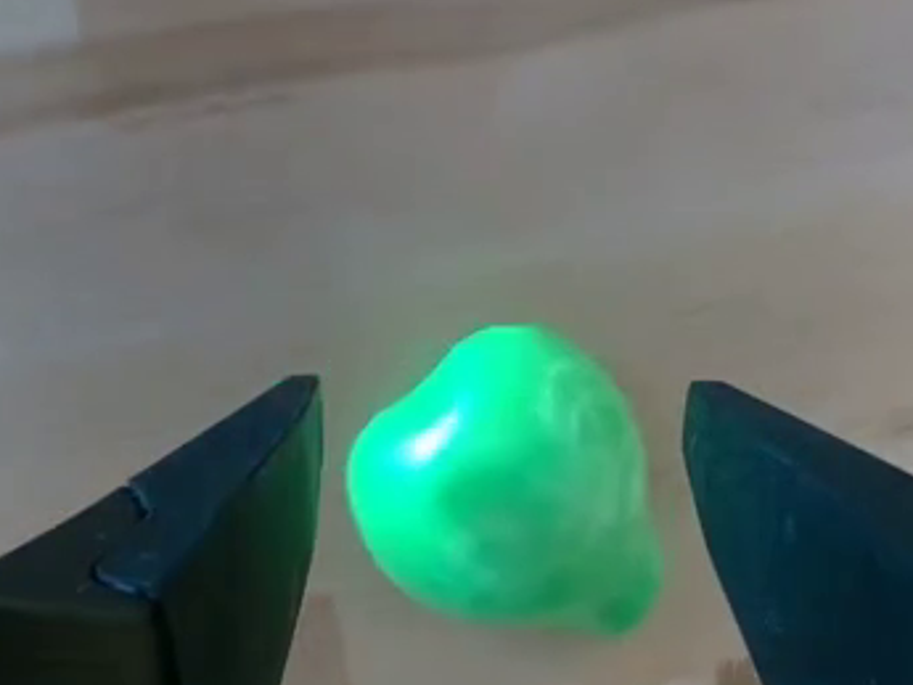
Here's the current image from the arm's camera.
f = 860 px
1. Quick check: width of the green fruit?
Around 0.047 m
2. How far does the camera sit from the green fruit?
Around 0.125 m
